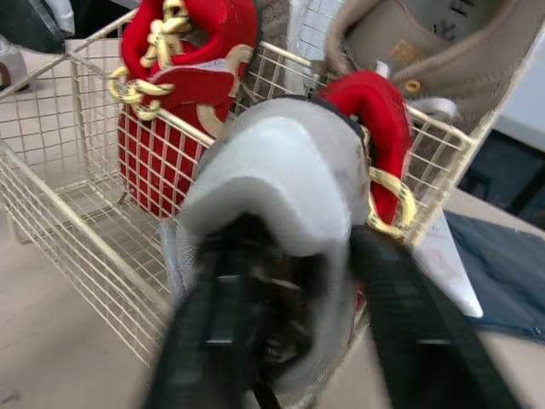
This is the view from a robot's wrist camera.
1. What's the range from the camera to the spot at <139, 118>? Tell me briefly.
It's about 194mm away.
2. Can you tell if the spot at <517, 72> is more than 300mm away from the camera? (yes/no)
no
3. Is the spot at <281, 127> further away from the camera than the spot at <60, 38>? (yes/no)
no
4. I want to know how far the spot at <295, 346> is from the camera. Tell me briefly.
Close to 97mm.
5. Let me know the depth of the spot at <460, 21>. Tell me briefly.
175mm.
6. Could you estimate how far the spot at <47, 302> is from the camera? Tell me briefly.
226mm or so.
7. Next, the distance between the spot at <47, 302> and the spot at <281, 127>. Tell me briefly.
Looks like 232mm.
